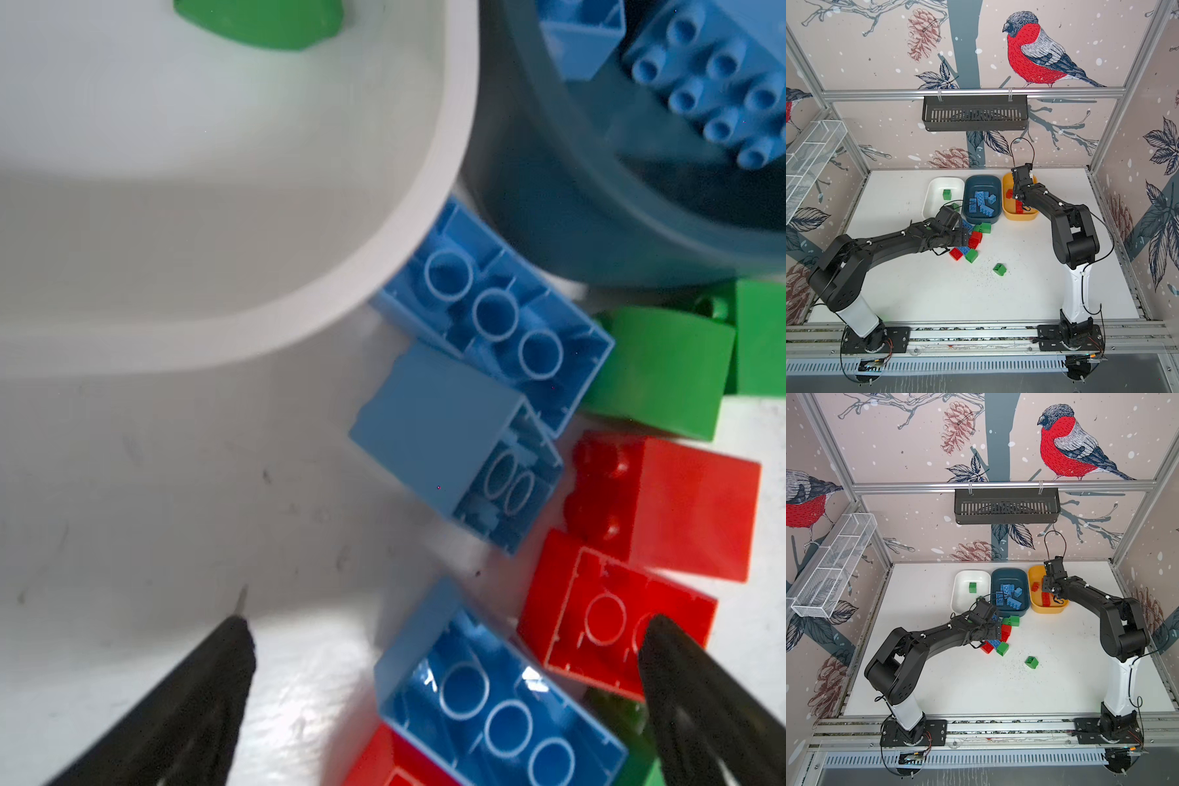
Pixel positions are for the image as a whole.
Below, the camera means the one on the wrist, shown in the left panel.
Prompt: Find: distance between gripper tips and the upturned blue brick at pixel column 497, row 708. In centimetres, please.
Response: approximately 3.7 cm

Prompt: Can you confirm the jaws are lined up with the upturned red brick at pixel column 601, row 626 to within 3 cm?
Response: no

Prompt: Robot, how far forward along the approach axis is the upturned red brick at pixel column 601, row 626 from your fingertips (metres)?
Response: approximately 0.020 m

